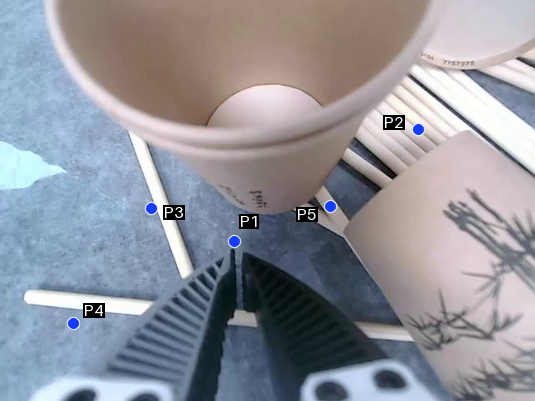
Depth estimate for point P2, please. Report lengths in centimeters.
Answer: 16.7
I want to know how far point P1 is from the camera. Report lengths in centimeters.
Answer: 16.5
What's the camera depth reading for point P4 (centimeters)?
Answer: 16.9
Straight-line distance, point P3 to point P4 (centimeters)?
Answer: 6.1
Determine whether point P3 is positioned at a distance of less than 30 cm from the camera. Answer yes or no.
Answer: Yes
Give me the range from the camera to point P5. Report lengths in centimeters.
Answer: 15.9
